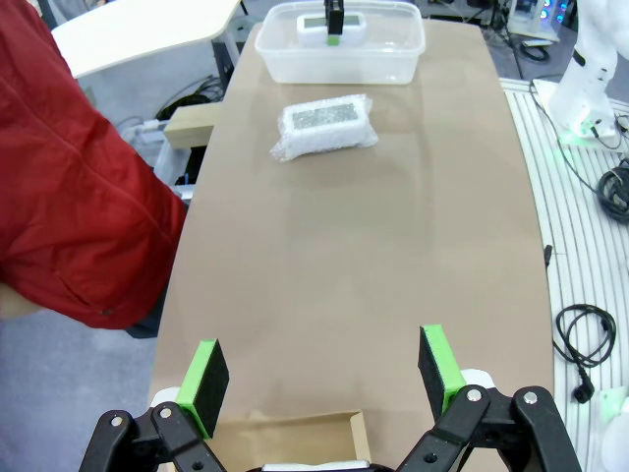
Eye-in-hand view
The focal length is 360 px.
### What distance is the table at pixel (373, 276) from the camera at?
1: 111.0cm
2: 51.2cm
2

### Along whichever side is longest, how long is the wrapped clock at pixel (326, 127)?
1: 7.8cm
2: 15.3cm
2

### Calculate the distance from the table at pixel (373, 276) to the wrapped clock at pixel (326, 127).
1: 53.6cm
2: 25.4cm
2

